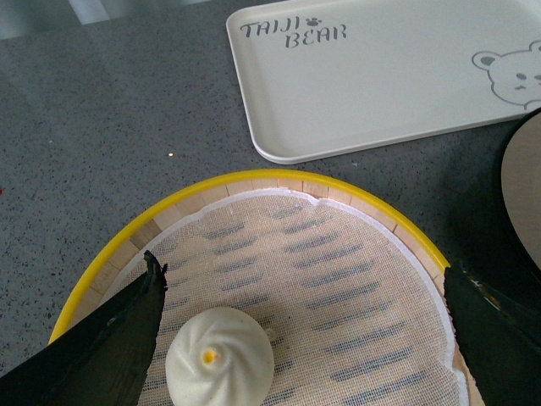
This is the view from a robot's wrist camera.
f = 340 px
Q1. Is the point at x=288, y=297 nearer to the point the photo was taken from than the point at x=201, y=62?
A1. yes

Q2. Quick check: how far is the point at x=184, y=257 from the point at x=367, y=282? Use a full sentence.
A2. Between the point at x=184, y=257 and the point at x=367, y=282, the distance is 119 millimeters.

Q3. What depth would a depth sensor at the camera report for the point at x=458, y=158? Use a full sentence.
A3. The depth of the point at x=458, y=158 is 295 millimeters.

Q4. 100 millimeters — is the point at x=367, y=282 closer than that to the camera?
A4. no

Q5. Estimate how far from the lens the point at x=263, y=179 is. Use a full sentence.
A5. The camera is separated from the point at x=263, y=179 by 221 millimeters.

